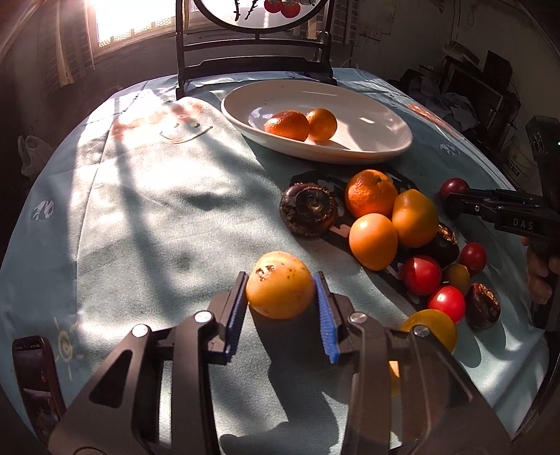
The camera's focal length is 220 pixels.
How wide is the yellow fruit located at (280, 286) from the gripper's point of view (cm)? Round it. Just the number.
3
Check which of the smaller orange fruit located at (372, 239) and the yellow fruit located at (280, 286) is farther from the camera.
smaller orange fruit
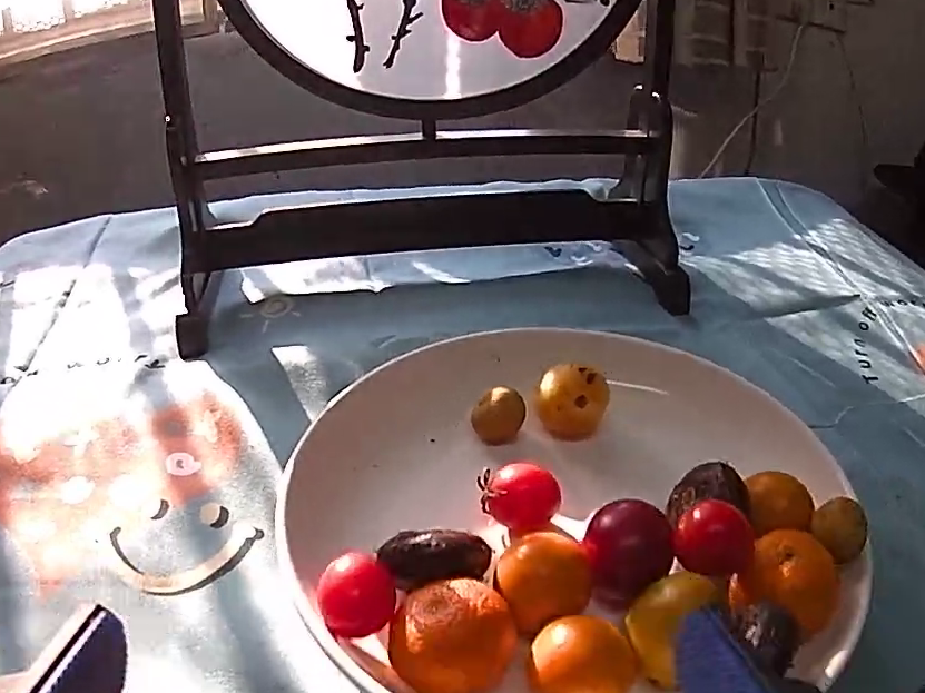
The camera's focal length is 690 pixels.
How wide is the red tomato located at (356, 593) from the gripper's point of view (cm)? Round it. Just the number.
3
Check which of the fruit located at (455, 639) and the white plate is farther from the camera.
white plate
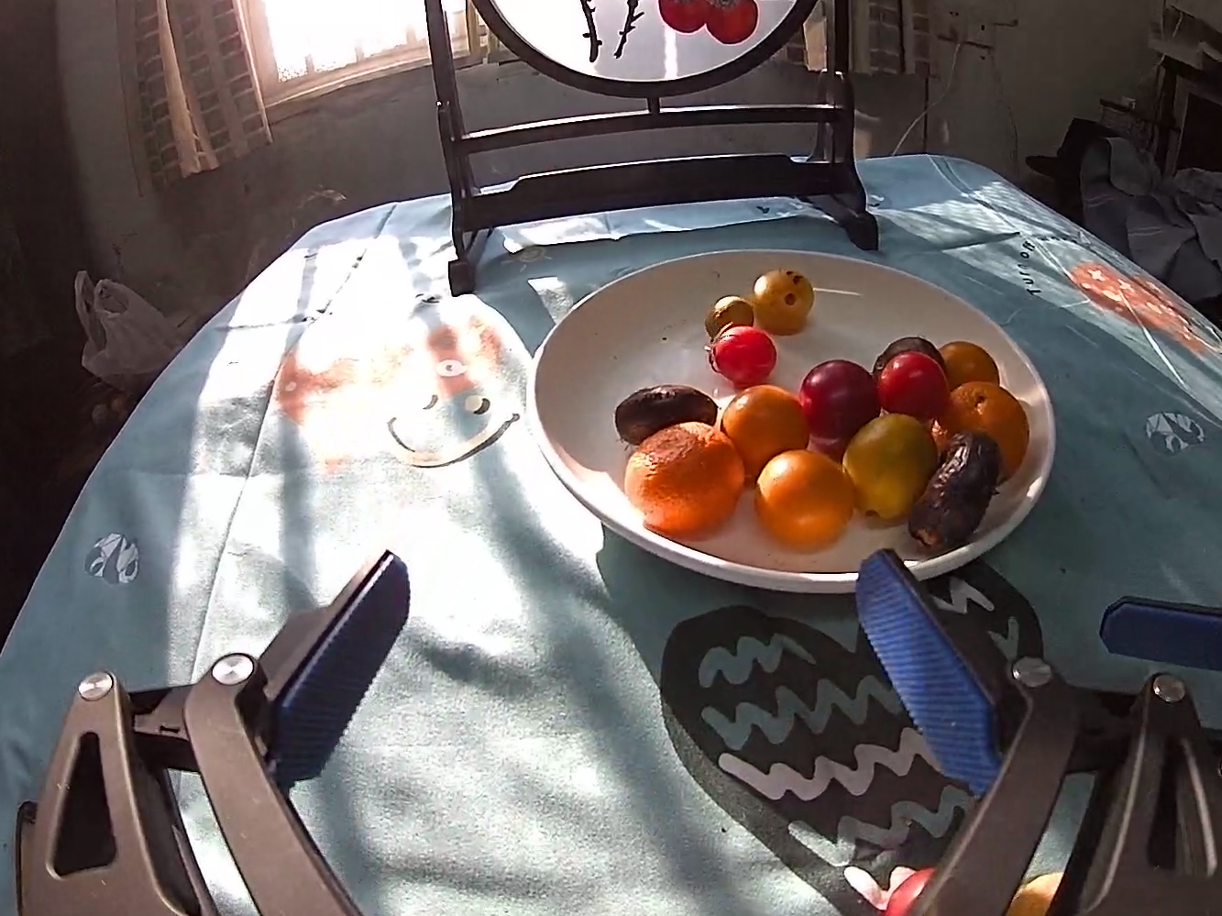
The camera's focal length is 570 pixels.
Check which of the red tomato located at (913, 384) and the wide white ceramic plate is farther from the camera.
wide white ceramic plate
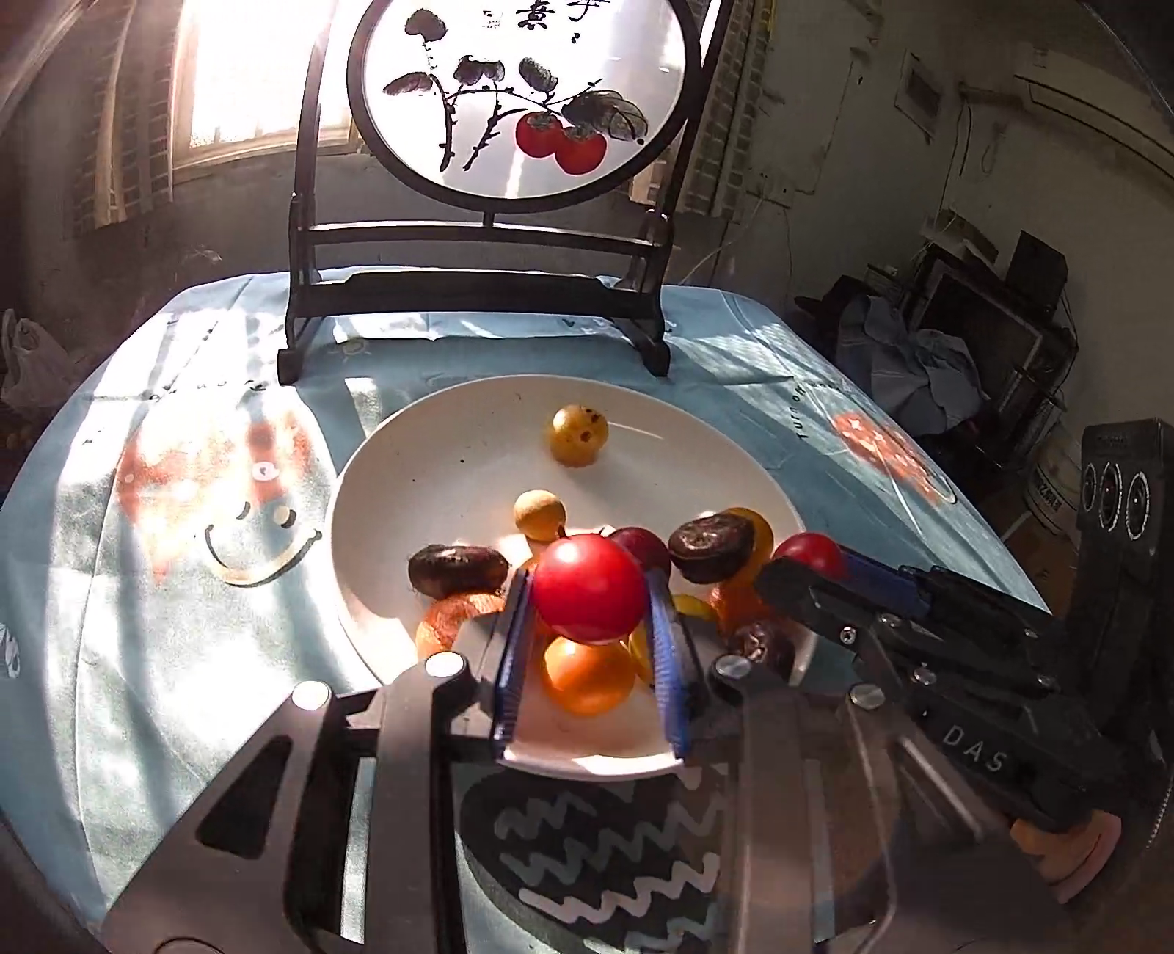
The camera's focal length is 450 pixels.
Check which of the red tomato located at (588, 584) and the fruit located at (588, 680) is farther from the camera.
fruit
